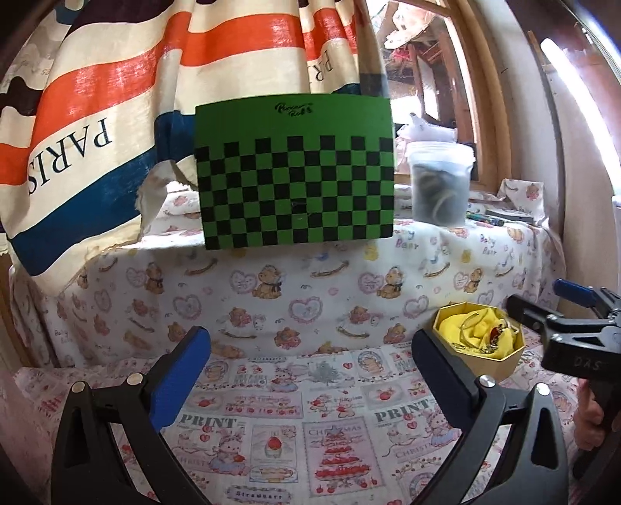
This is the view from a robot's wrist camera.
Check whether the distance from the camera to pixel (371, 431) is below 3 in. No.
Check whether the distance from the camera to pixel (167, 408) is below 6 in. Yes.
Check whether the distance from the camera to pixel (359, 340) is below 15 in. Yes.
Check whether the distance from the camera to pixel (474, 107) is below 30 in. Yes.
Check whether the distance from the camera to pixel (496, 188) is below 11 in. No.
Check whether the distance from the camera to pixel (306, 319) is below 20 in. Yes.
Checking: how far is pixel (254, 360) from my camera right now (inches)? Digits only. 9.9
